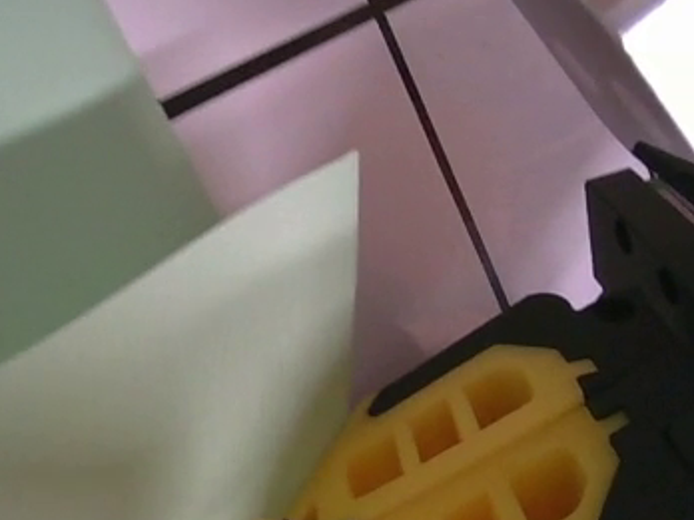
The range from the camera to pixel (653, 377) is 5 inches.
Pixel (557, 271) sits 9 inches from the camera.
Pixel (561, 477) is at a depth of 4 inches.
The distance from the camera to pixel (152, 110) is 5 inches.
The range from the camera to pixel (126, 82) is 5 inches.
